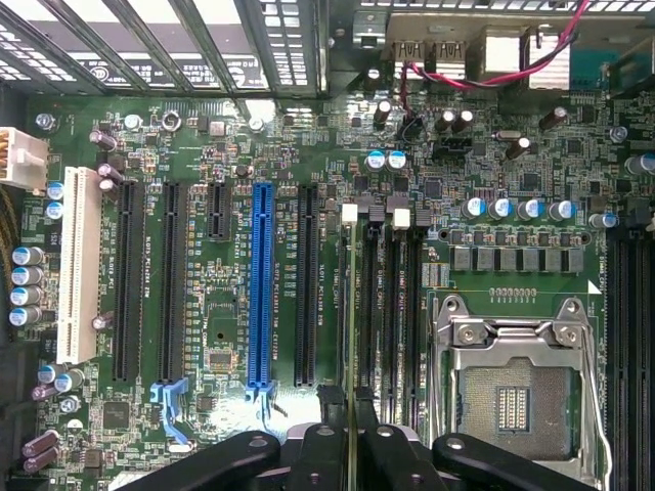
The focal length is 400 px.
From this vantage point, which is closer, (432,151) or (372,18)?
(372,18)

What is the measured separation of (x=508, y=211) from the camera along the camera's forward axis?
0.180 m

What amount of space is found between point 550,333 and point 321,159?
0.131 meters

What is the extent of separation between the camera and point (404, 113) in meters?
0.178

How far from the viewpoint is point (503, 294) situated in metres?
0.185

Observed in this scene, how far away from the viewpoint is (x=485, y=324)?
182mm

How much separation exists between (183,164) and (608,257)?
20.3cm

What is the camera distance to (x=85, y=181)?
175mm

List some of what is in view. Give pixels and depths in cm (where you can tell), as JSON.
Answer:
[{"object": "ram", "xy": [351, 307]}, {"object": "open silver CPU socket", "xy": [517, 399], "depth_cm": 18.2}]

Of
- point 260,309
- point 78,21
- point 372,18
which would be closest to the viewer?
point 78,21

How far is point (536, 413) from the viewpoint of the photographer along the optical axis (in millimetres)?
181

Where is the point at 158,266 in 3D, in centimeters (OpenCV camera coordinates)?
(-7.8, 0.8, 18.6)

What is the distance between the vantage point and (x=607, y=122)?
18.9 centimetres

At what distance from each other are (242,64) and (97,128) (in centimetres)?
8.1

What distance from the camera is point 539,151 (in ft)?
0.619

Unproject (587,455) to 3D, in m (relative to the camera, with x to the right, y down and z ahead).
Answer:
(0.118, 0.093, 0.180)

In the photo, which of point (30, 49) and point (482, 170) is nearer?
point (30, 49)

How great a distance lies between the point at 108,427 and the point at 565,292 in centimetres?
22.0
